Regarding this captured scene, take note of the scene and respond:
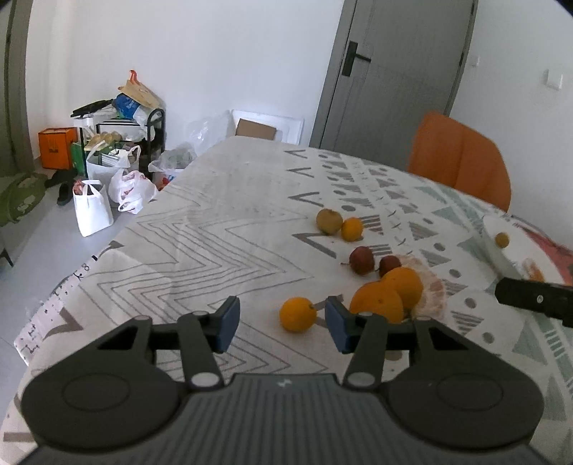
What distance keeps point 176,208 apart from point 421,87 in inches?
70.15

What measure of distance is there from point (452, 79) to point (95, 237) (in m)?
2.418

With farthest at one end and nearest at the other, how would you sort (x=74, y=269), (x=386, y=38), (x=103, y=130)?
1. (x=103, y=130)
2. (x=386, y=38)
3. (x=74, y=269)

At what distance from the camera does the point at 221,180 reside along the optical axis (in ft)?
1.086

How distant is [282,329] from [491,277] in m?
0.298

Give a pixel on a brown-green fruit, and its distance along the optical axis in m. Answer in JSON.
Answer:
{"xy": [328, 221], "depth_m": 0.275}

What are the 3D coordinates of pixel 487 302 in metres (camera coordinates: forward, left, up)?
(0.240, -0.239, -0.074)

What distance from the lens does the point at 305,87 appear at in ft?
4.776

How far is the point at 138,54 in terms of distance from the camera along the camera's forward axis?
4.201 ft

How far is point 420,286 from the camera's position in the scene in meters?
0.205

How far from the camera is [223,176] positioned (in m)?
0.342

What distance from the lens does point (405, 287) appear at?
0.656 ft

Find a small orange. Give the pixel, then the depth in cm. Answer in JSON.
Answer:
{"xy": [352, 229], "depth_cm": 27.5}

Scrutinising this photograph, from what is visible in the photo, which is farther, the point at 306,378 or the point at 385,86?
the point at 385,86

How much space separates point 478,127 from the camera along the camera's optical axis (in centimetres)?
115.7

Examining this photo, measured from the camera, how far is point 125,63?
130.9cm

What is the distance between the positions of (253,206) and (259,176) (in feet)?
0.273

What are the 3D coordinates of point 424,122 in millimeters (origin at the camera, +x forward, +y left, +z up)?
(684, -433, 362)

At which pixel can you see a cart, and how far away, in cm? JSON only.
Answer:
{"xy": [156, 113], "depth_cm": 144.3}

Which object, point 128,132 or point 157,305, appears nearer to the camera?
point 157,305

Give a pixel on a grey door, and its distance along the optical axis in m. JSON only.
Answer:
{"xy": [390, 72], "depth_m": 1.336}
